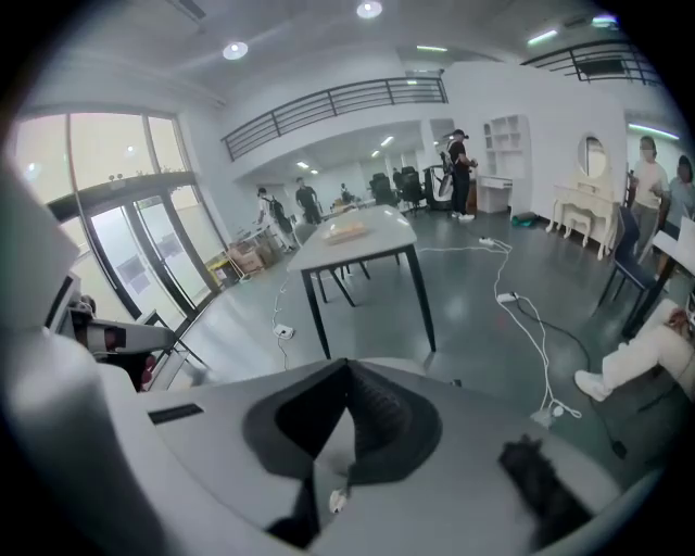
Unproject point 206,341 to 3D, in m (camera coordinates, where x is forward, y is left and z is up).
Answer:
(1.633, 1.873, -0.812)

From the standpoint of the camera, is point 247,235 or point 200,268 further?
point 247,235

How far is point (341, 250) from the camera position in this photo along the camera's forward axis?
757 millimetres

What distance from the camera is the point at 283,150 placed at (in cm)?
332.1

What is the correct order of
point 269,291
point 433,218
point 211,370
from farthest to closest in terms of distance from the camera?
point 433,218 → point 269,291 → point 211,370

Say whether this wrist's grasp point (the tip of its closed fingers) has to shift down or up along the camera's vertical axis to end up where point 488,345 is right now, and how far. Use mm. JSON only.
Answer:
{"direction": "down", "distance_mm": 368}

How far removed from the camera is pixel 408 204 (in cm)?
396.8

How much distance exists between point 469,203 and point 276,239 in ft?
17.871

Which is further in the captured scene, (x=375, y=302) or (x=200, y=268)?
(x=200, y=268)

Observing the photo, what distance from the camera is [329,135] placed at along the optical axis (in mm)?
3262

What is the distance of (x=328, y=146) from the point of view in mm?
4054

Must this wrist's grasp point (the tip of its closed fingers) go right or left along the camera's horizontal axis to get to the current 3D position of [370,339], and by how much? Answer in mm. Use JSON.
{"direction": "right", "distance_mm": 155}

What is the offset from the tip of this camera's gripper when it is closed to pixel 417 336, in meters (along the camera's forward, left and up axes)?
(0.948, -0.473, -0.344)

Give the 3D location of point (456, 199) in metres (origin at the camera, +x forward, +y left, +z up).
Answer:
(2.570, -1.997, 1.512)

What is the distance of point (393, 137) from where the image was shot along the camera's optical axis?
430.3 cm

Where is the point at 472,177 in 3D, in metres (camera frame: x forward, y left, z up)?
(3.027, -2.981, 2.486)

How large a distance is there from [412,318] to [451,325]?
0.293 meters

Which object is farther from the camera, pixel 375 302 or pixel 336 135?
pixel 336 135

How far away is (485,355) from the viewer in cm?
76.4

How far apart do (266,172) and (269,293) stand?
15.394 feet

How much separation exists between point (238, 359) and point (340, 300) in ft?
3.849

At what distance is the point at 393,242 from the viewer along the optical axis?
0.662 metres

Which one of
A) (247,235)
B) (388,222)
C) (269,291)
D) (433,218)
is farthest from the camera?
(247,235)

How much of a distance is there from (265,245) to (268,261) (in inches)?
23.09

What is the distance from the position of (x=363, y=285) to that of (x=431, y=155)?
439.1cm

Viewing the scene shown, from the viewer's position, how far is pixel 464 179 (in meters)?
2.286

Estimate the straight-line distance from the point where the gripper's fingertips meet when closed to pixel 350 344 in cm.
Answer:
113.8
